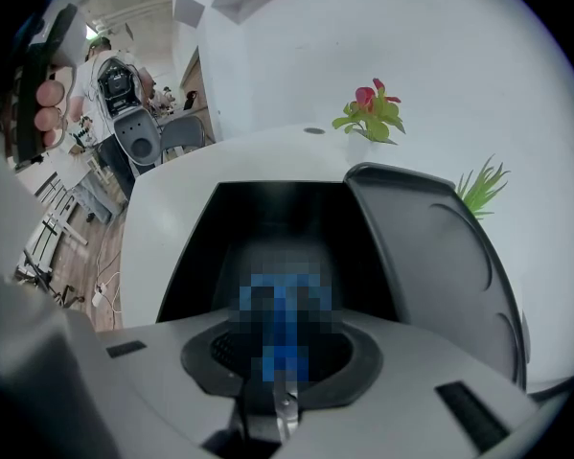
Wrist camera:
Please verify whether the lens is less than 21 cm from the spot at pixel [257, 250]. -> yes
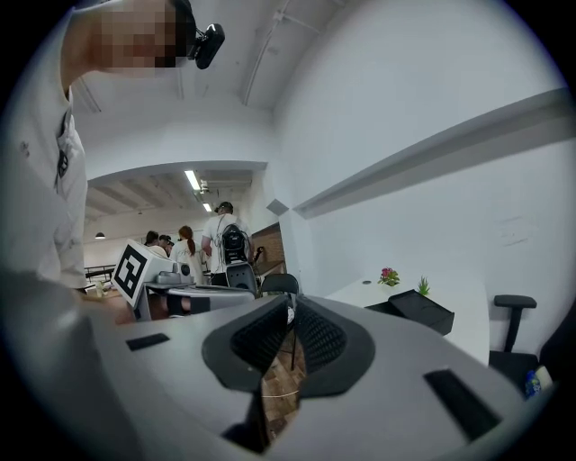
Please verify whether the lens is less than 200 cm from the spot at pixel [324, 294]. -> yes
